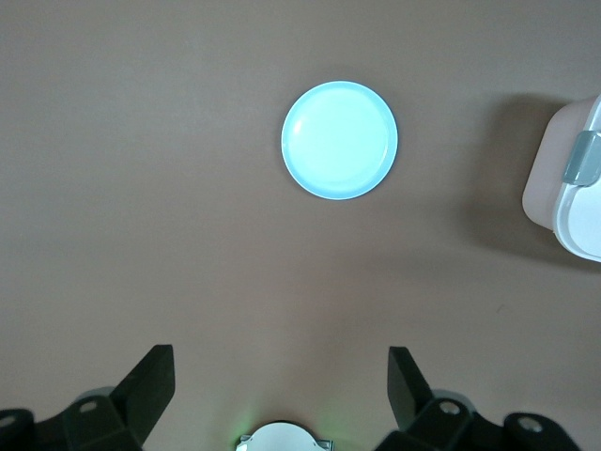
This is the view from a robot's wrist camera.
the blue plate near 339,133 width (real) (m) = 0.19
